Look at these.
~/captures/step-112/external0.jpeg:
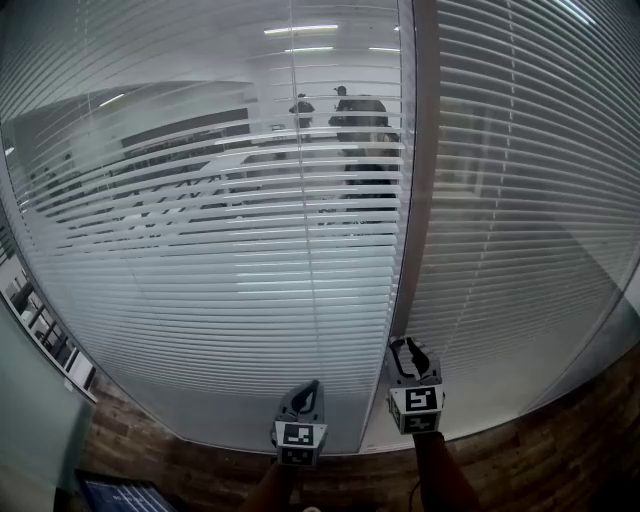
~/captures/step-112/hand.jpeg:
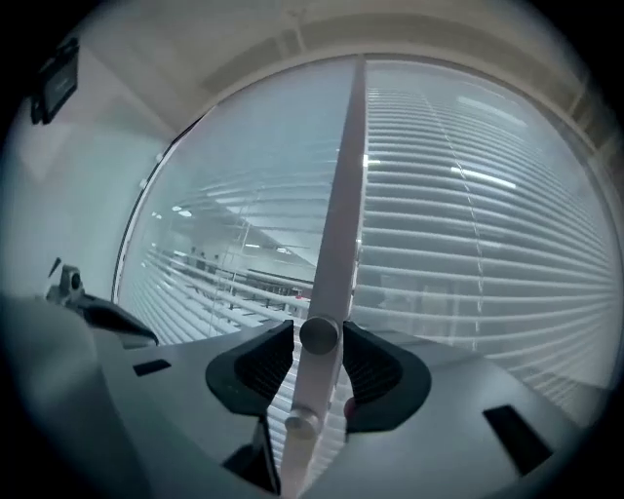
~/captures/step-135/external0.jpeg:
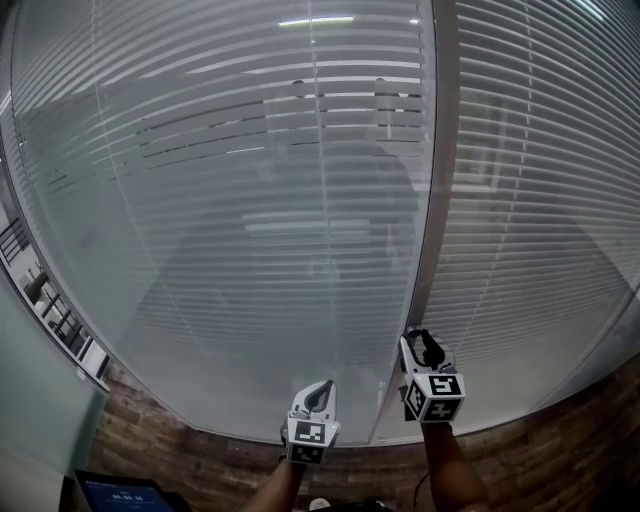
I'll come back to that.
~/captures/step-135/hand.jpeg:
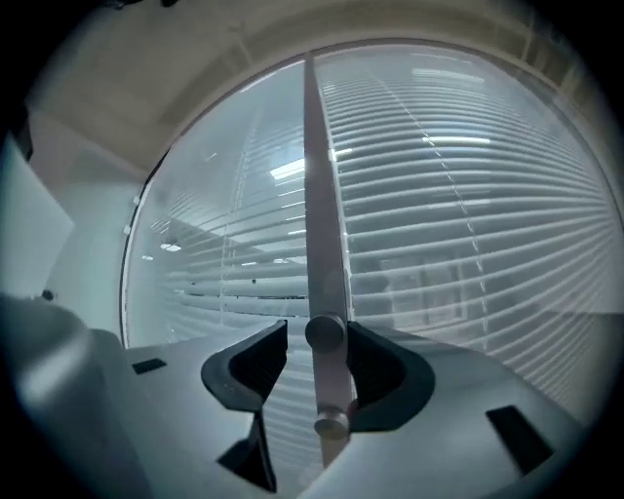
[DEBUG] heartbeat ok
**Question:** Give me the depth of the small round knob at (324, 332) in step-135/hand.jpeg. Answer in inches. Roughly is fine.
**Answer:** 4

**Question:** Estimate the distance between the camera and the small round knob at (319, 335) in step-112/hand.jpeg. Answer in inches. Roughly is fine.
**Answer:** 4

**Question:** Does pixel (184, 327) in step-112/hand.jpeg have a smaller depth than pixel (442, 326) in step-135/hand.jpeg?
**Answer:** No

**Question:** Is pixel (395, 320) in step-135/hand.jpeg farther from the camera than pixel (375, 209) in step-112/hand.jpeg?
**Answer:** No

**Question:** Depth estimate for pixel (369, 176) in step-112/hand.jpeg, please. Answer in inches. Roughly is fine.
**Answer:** 7

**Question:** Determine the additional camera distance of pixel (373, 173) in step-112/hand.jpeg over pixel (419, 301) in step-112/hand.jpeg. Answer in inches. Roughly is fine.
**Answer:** 2

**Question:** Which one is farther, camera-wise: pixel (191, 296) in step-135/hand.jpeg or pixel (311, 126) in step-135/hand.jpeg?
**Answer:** pixel (191, 296) in step-135/hand.jpeg

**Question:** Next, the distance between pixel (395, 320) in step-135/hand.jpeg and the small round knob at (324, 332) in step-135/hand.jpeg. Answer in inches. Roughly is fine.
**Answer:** 3

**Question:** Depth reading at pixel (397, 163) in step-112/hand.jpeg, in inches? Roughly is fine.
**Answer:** 6

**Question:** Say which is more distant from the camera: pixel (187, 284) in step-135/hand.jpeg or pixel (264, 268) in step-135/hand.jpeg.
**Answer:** pixel (187, 284) in step-135/hand.jpeg

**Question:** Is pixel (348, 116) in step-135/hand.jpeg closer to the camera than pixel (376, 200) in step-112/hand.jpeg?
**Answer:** No

